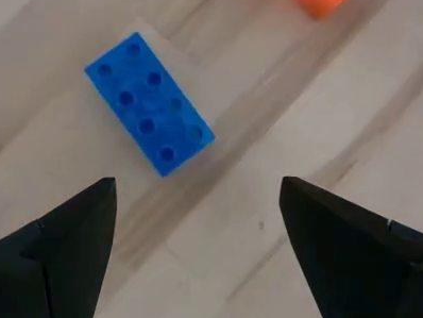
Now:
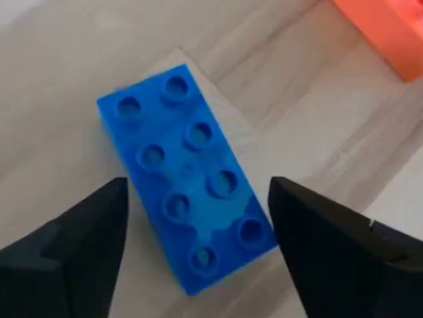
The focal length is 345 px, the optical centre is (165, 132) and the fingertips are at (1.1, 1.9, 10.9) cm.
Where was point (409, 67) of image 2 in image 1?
[315, 10]
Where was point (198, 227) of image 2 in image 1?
[161, 136]
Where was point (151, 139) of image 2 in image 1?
[122, 89]
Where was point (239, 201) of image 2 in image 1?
[185, 116]
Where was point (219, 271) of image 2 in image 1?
[178, 160]
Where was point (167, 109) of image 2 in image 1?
[129, 67]
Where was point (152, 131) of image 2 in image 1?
[122, 83]
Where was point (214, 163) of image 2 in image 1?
[166, 96]
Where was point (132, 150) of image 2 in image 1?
[112, 97]
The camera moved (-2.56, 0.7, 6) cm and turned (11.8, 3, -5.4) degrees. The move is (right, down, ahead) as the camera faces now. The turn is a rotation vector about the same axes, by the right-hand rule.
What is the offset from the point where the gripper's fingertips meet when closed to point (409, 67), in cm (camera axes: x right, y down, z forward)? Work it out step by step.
In image 1: (315, 10)
Lens distortion: small
Corrected for the turn = (315, 10) rotated by (-11.8, -3, 5.4) degrees = (295, 100)
Parallax in x = 295 - 409 = -114 px
Pixels from centre = 295 - 165 = 130 px
Depth = (focal length · move right - pixels from centre · move ahead) / parallax = (345 · (-2.56) - 130 · 6) / (-114) = (-883.2 - 780) / (-114) = -1663.2 / (-114) = 14.6 cm
Right of the camera ≈ 10.5 cm
Down from the camera ≈ -2.8 cm
From the fingertips = (right, down, depth) - fingertips = (10.5, -2.8, 14.6) - (1.1, 1.9, 10.9) = (9.4, -4.7, 3.7) cm
Between the fingers? no
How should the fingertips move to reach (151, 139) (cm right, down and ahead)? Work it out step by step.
In image 1: (122, 89)
Lens distortion: small
Corrected for the turn = (122, 89) rotated by (-11.8, -3, 5.4) degrees = (105, 155)
Parallax in x = 105 - 151 = -46 px
Pixels from centre = 105 - 165 = -60 px
Depth = (focal length · move right - pixels from centre · move ahead) / parallax = (345 · (-2.56) - (-60) · 6) / (-46) = (-883.2 - (-360)) / (-46) = -523.2 / (-46) = 11.4 cm
Right of the camera = (x - centre x) · depth / focal length = (151 - 165) · 11.4 / 345 = -0.5 cm
Down from the camera = (y - centre y) · depth / focal length = (139 - 132) · 11.4 / 345 = 0.2 cm
From the fingertips = (right, down, depth) - fingertips = (-0.5, 0.2, 11.4) - (1.1, 1.9, 10.9) = (-1.6, -1.7, 0.5) cm
Between the fingers? maybe
